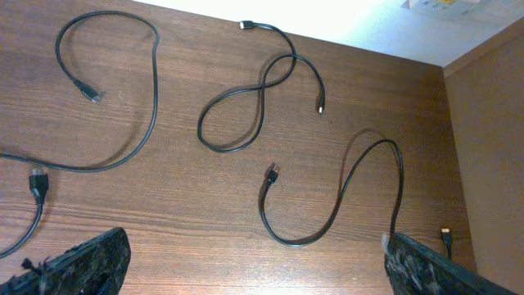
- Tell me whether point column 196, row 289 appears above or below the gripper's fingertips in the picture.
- Below
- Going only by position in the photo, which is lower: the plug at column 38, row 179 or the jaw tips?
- The jaw tips
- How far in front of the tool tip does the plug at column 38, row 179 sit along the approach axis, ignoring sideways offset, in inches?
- ~9.9 in
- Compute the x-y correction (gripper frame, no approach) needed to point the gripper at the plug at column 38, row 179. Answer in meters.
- Left by 0.319 m, then down by 0.129 m
